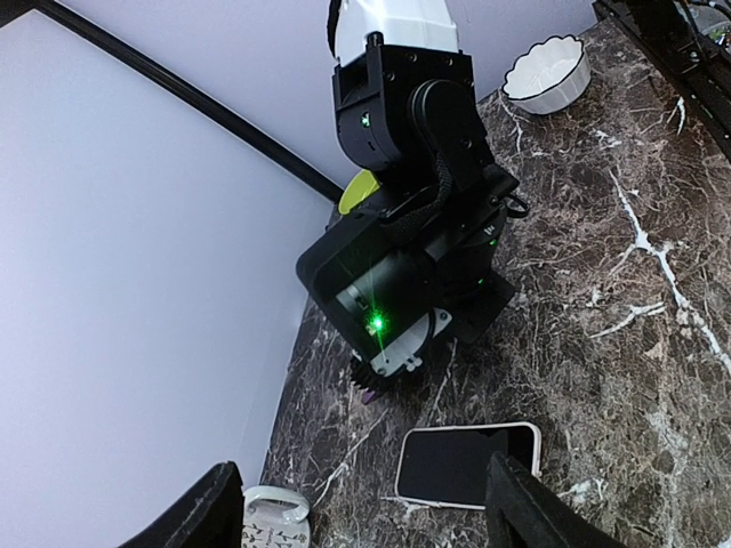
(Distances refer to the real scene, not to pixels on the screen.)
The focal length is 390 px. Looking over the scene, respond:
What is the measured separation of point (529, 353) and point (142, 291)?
59.4 centimetres

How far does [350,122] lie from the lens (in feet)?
0.701

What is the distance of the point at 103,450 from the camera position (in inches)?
18.46

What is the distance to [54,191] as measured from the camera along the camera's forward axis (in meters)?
0.543

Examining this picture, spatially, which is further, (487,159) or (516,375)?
(516,375)

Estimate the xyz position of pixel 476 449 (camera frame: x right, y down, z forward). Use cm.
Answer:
(10.5, 15.2, 30.8)

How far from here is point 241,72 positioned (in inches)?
29.55

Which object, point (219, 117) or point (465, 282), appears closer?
point (465, 282)

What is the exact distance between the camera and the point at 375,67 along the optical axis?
17.5cm

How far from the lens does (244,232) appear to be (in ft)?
2.579

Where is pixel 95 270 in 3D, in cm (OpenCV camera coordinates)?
(-43.9, -0.8, 55.9)

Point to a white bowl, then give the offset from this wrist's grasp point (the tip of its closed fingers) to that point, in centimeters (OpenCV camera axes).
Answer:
[548,73], offset (28.0, -34.9, 38.3)

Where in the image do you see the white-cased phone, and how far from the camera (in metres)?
[468, 461], 0.307 metres

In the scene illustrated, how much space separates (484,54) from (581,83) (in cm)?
27.4

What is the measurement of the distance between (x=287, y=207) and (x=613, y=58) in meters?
0.717

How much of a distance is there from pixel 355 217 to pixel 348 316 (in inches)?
2.27

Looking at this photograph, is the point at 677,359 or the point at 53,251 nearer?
the point at 677,359

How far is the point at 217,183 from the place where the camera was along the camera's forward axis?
78.2 centimetres

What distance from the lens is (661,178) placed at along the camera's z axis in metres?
0.284
